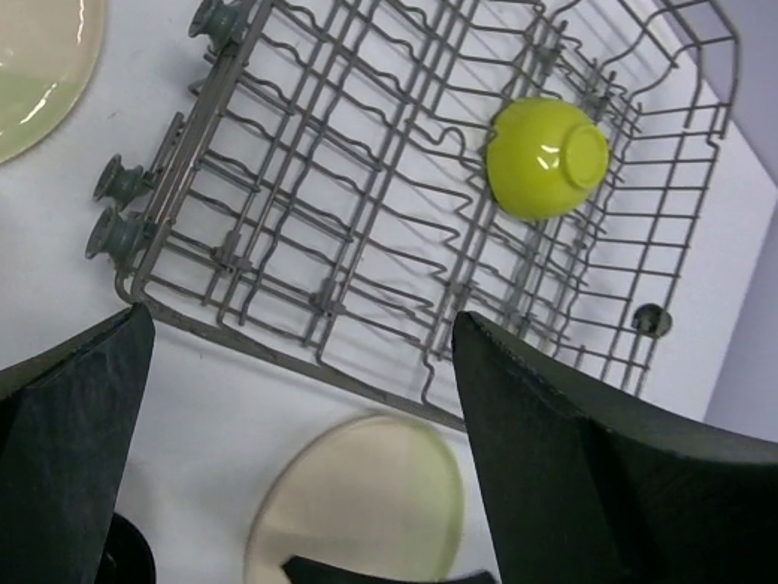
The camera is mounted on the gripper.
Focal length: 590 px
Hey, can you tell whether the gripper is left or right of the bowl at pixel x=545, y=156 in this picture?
left
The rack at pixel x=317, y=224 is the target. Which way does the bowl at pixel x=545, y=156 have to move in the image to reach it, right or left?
left
